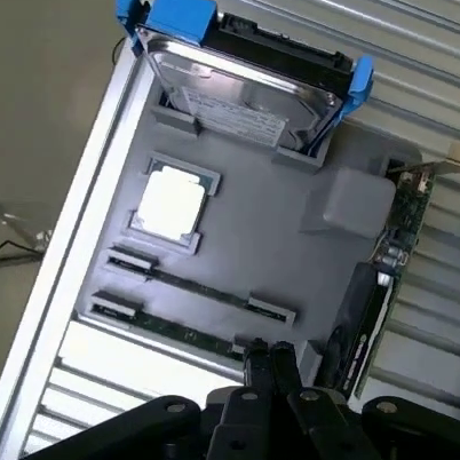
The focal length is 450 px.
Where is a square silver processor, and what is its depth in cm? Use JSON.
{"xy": [172, 203], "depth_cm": 33.2}
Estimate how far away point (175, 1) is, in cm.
19.3
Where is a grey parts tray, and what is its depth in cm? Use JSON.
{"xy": [263, 230], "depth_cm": 34.4}
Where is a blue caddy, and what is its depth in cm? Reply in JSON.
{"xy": [179, 12], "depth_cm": 19.3}
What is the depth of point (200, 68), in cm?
21.0
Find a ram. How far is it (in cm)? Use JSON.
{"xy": [168, 326], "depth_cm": 33.5}
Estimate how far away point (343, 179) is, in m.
0.21
